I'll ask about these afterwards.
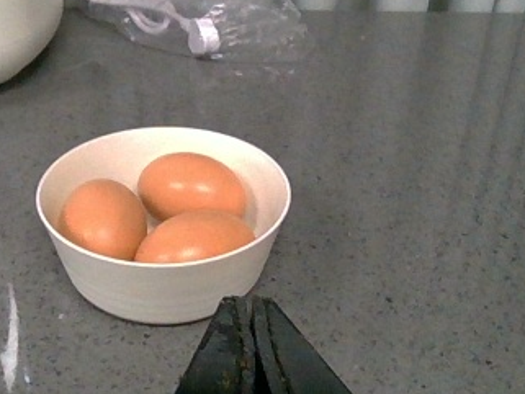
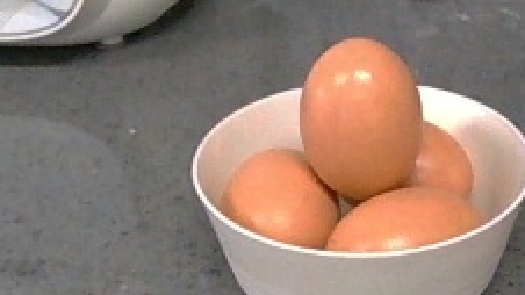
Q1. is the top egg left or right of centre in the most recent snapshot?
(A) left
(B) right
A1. B

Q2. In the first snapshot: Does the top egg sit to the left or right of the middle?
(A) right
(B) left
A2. B

